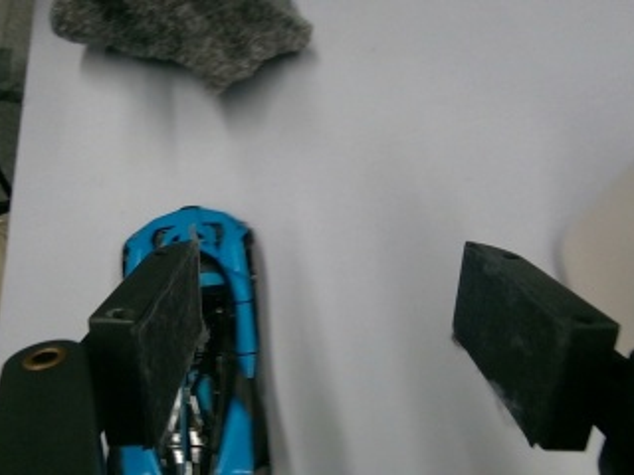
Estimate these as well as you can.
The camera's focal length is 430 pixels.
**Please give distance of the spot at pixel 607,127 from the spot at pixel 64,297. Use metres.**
Roughly 0.358 m in a straight line.

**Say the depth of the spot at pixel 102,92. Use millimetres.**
Maybe 293 mm.

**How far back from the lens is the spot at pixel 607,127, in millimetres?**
The spot at pixel 607,127 sits about 303 mm away.

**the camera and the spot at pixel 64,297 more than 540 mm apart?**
Nope.

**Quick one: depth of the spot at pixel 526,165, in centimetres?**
Around 28.4 cm.

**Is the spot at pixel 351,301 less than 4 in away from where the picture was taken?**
Nope.

